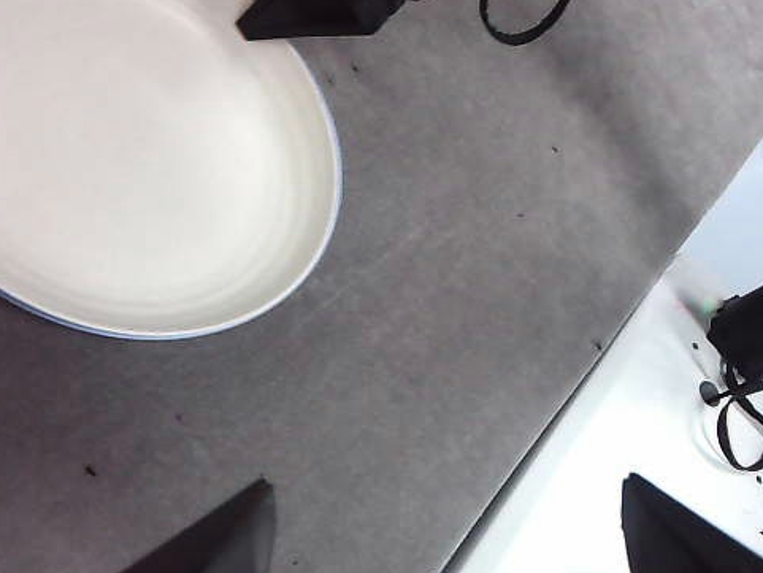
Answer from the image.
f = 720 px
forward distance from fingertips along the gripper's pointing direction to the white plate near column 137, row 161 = 0.266 m
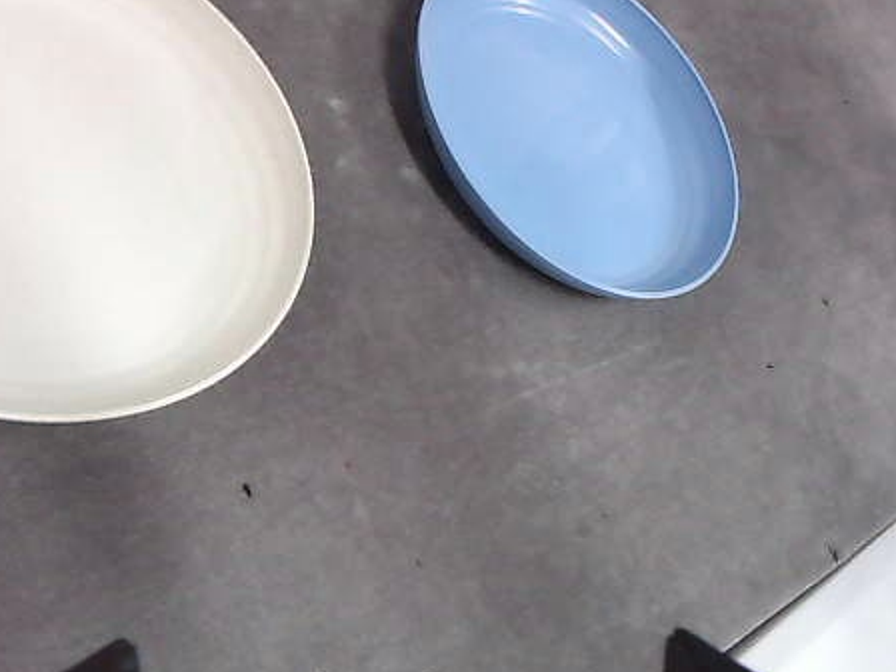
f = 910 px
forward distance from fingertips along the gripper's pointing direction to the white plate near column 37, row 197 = 0.232 m
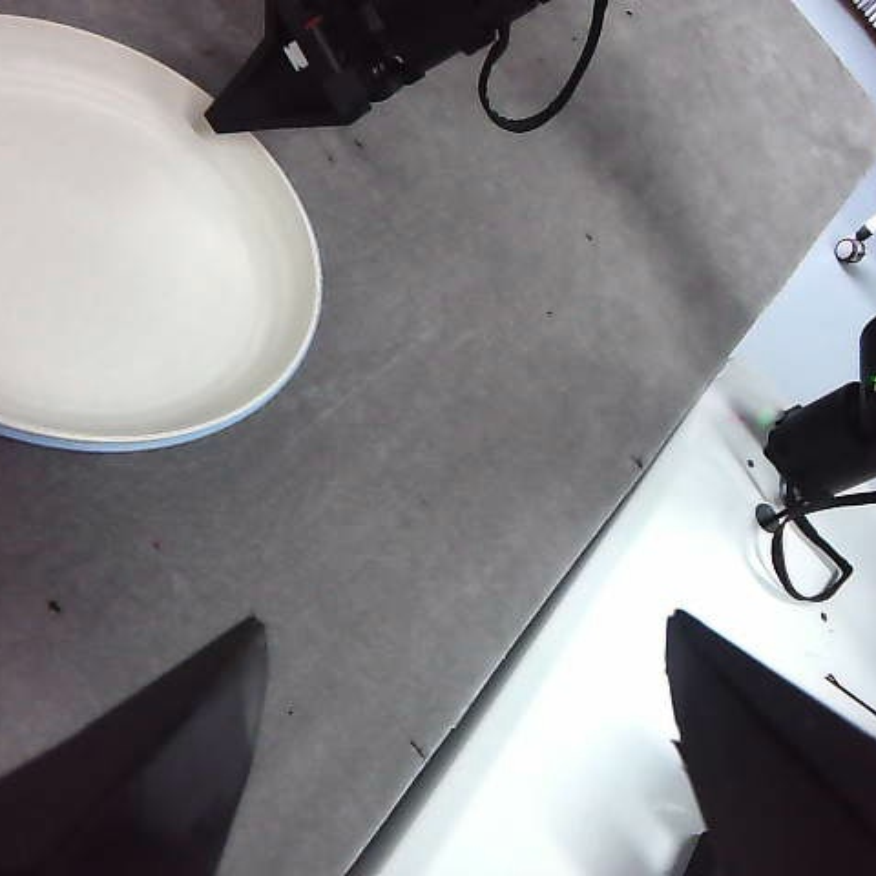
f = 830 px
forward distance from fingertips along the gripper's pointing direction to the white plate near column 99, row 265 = 0.265 m
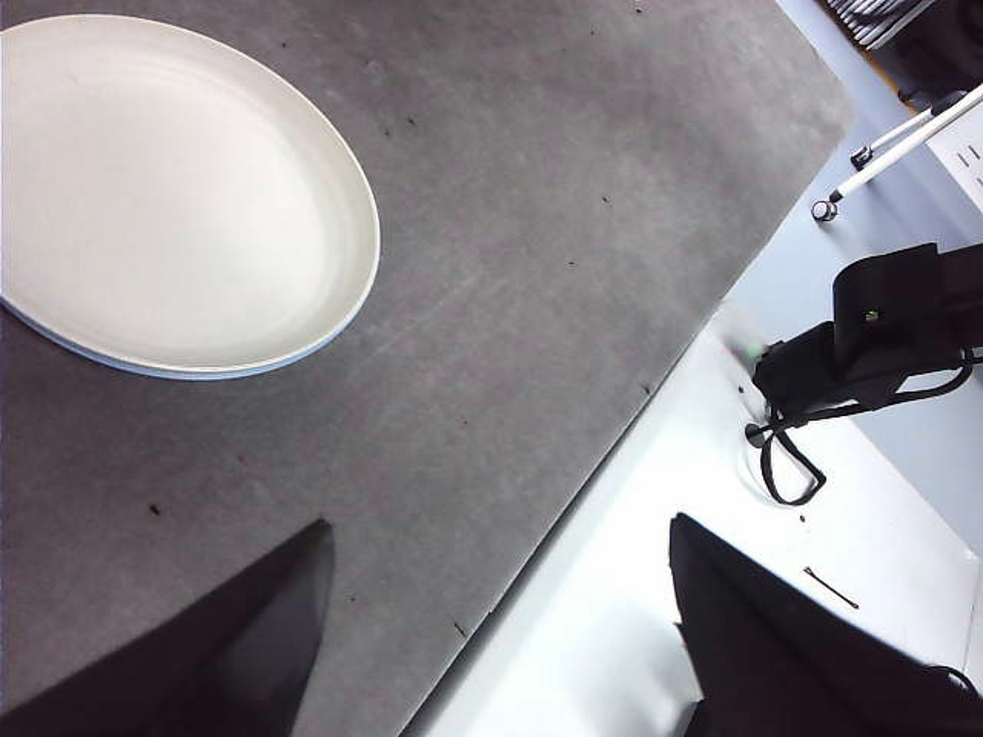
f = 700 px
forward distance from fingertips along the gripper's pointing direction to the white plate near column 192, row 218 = 0.266 m
